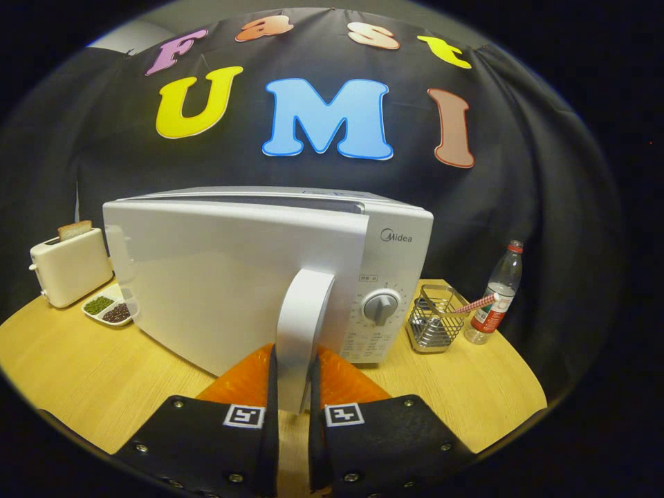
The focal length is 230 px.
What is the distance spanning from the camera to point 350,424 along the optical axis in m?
0.059

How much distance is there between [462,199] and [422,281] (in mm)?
290

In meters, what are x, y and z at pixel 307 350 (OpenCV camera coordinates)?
(-0.011, 0.062, 0.109)

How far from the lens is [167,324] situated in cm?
19.2

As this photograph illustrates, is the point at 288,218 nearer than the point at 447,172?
Yes

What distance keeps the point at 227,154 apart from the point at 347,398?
65.2cm

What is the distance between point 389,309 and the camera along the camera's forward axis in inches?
8.75

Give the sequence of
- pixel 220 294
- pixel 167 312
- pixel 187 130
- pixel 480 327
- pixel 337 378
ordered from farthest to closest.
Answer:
pixel 187 130 > pixel 480 327 > pixel 167 312 > pixel 220 294 > pixel 337 378

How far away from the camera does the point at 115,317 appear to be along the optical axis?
0.856 ft

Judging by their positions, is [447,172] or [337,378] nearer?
[337,378]

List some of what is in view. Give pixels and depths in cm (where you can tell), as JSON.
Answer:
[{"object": "small dish", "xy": [106, 305], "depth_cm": 28.1}, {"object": "toaster", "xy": [68, 266]}, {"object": "bottle", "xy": [496, 293]}, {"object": "wire basket", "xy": [434, 319]}, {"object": "microwave", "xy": [268, 277], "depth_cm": 13.1}]

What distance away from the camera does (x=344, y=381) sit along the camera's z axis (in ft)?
0.314

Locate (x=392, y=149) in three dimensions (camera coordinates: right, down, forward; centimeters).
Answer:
(16.9, -29.7, 53.1)

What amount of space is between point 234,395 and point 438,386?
0.928 feet

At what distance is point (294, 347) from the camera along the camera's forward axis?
0.110m

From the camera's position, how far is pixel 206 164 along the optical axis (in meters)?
0.527

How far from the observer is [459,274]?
613 mm

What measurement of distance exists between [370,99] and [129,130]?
31.30 inches
